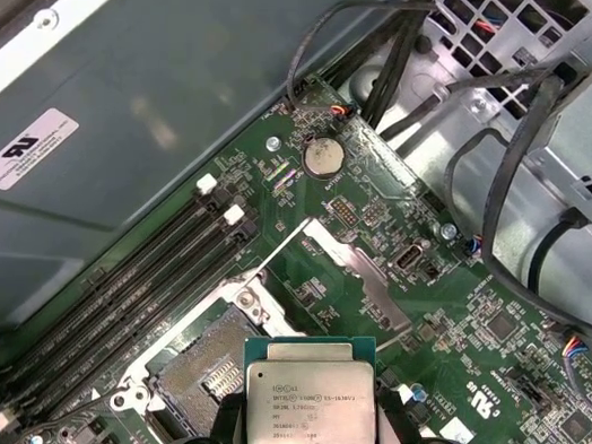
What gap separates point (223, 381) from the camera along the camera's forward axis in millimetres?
221

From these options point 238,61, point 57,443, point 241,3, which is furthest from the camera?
point 57,443

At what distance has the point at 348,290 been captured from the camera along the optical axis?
228 millimetres

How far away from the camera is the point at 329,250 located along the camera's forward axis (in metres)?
0.230

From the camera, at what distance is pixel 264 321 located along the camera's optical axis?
22.1cm

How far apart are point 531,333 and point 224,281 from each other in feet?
0.510

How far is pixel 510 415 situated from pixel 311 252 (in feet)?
0.411

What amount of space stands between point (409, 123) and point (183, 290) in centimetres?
15.3

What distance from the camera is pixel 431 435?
220 millimetres

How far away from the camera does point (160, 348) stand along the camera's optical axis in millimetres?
223

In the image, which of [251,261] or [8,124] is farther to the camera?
[251,261]

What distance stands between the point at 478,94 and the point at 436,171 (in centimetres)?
4.8

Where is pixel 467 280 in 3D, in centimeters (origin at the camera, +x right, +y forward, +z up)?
(8.6, 22.9, -3.0)

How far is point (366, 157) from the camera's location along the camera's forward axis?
9.28 inches

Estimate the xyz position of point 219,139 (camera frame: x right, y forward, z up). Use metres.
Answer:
(-0.040, 0.230, 0.043)

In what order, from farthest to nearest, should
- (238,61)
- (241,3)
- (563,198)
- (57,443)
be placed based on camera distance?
(563,198) > (57,443) > (238,61) > (241,3)

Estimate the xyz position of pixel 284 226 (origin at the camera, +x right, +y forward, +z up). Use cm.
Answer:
(-0.6, 23.2, -0.2)

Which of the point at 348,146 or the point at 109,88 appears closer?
the point at 109,88

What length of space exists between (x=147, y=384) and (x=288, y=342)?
0.338 ft

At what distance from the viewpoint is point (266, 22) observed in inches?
6.64

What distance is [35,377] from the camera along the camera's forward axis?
22.2 centimetres

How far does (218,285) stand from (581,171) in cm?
16.1

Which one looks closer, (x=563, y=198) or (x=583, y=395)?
(x=583, y=395)
